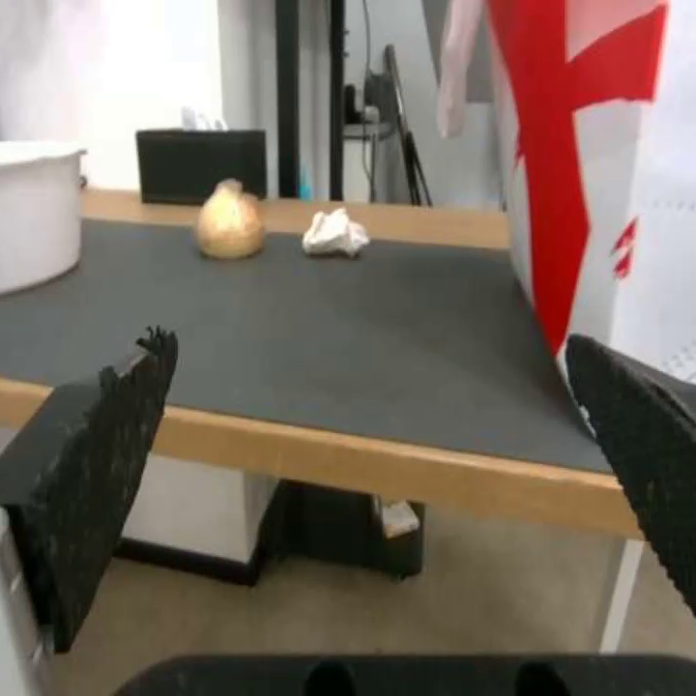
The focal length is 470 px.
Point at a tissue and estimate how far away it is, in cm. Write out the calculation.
Location: (335, 232)
Opposite edges: (307, 230), (367, 233)
Apparent size = √((367 - 307)² + (233 - 230)²) = 60 px
Physical size ≈ 7.3 cm
Distance = focal length × physical size / apparent size = 470 × 7.3 / 60 = 57.2 cm
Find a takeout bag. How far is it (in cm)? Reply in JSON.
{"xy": [693, 192], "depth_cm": 21.2}
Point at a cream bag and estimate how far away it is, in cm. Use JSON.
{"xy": [229, 222], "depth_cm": 53.7}
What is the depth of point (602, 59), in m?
0.22
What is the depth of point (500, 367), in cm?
31.8
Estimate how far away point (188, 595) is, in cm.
122.2
